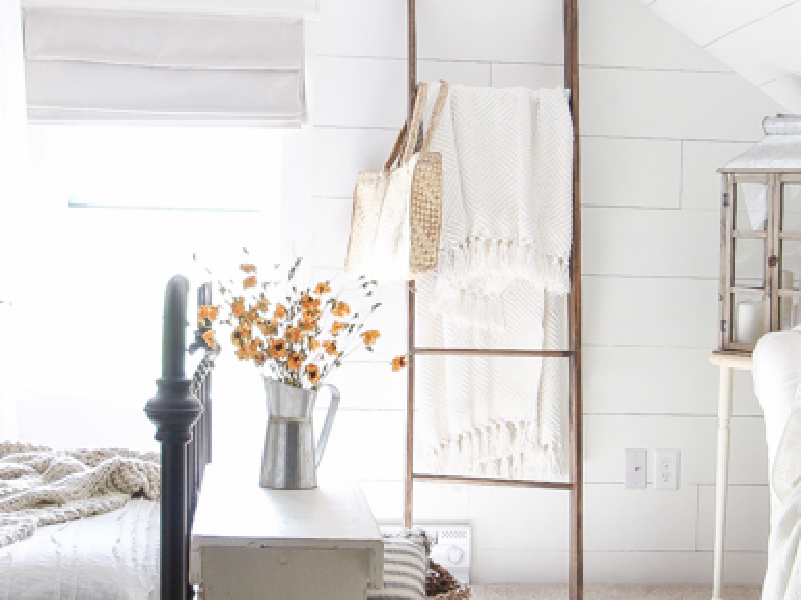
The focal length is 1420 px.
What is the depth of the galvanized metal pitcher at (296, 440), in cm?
286.5
